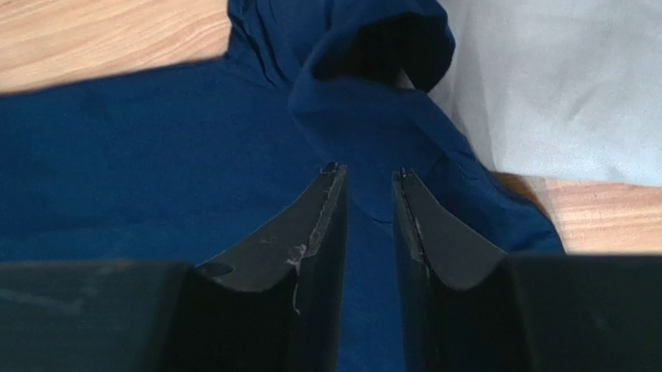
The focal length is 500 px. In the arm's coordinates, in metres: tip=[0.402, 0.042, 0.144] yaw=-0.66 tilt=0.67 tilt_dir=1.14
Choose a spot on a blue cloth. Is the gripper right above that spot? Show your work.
Blue cloth: at (138, 164)
Where the gripper would land: (386, 139)
Gap right in the image ≈ -0.174 m
Gap up in the image ≈ -0.049 m
Image right, in the arm's axes = (cos(yaw), sin(yaw)) = (cos(-0.66), sin(-0.66)) = (0.790, -0.613)
Image up, in the arm's axes = (-sin(yaw), cos(yaw)) = (0.613, 0.790)
Move = gap right × image right + gap up × image up = -0.174 × (0.790, -0.613) + (-0.049) × (0.613, 0.790) = (-0.167, 0.068) m
Target = tip + move = (0.402, 0.042) + (-0.167, 0.068) = (0.235, 0.110) m
Length of the move = √((-0.167)² + 0.068²) = 0.180 m
Lined up (within 0.02 m)? 0.180 ≥ 0.02, so no
